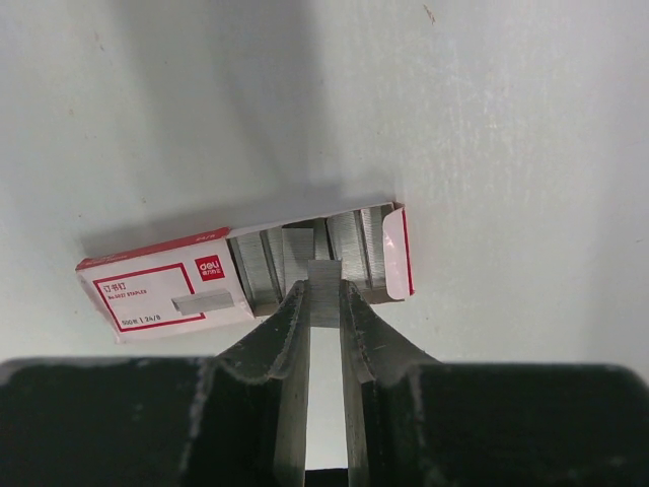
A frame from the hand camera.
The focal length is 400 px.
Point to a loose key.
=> Not in this picture.
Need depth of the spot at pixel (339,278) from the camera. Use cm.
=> 14.9 centimetres.
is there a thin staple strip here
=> Yes.
